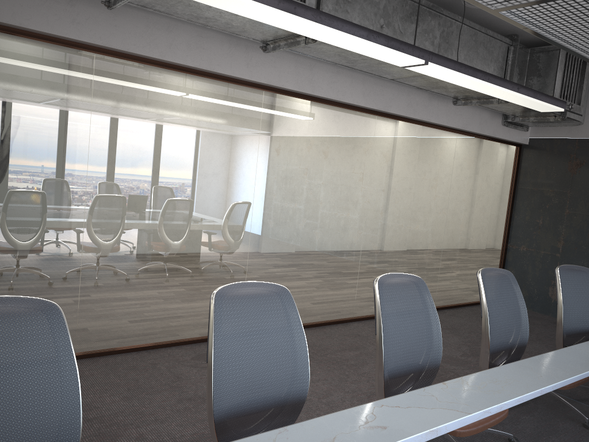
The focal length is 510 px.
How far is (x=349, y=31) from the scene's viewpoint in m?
2.92

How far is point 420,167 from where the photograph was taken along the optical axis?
6.38 m

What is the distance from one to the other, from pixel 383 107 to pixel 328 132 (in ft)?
2.49

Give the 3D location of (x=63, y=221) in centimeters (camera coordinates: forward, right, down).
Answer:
(388, -176, 0)

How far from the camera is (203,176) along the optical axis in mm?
4557

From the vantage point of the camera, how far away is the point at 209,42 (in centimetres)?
428

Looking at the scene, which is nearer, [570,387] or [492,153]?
[570,387]

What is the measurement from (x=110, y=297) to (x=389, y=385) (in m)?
2.57

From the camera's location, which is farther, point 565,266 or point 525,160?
point 525,160

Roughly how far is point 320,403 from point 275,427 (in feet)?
5.47

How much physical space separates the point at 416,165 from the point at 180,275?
3.31 meters

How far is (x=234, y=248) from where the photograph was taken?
486 centimetres

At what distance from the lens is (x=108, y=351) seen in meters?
4.21

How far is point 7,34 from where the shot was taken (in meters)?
3.50

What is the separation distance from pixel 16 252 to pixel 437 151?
4902 mm

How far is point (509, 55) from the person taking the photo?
5.32 m

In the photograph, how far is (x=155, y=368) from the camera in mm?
4066

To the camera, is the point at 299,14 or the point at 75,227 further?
the point at 75,227

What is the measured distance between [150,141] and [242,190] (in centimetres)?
99

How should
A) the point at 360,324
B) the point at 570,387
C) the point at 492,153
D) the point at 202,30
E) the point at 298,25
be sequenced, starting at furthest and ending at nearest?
the point at 492,153 → the point at 360,324 → the point at 202,30 → the point at 298,25 → the point at 570,387

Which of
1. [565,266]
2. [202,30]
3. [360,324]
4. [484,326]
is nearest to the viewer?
[484,326]

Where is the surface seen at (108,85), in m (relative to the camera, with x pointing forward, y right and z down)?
(3.95, -1.44, -1.05)

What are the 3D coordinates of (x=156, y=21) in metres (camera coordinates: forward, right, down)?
(3.99, -1.08, -1.56)
